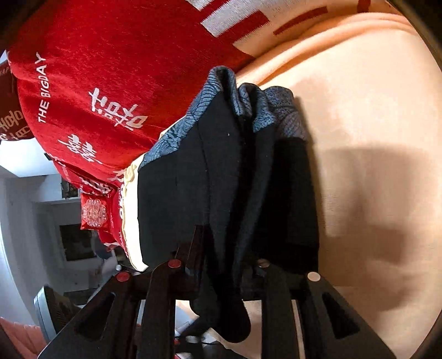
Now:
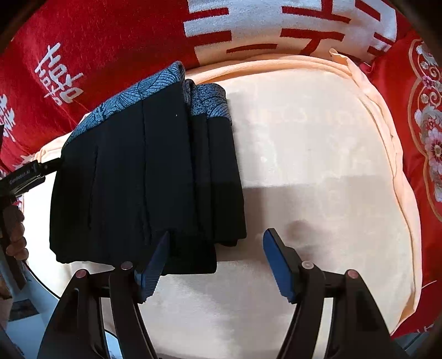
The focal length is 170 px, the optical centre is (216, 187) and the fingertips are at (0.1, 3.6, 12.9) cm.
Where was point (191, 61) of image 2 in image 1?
[239, 60]
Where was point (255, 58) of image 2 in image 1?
[310, 32]
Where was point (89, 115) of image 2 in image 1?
[162, 140]
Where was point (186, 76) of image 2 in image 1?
[238, 78]
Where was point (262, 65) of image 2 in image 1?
[322, 39]
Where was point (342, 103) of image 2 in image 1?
out of view
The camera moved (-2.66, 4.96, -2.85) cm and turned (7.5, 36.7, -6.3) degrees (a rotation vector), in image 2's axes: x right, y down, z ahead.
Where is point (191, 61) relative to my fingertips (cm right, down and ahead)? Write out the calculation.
Same point in image 1: (239, 60)
Lens distortion: too large to triangulate
Estimated depth ≈ 19.8 cm
Right of the camera ≈ -3.8 cm
Down from the camera ≈ -18.4 cm
From the fingertips = (right, down, depth) - fingertips = (-3.8, -18.4, 19.8) - (0.1, 3.6, 12.9) = (-3.9, -22.0, 6.9) cm
Between the fingers? no
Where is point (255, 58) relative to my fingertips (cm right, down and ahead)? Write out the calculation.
Same point in image 1: (310, 32)
Lens distortion: too large to triangulate
Estimated depth ≈ 19.3 cm
Right of the camera ≈ 5.7 cm
Down from the camera ≈ -19.1 cm
From the fingertips = (right, down, depth) - fingertips = (5.7, -19.1, 19.3) - (0.1, 3.6, 12.9) = (5.6, -22.7, 6.4) cm
Between the fingers? no
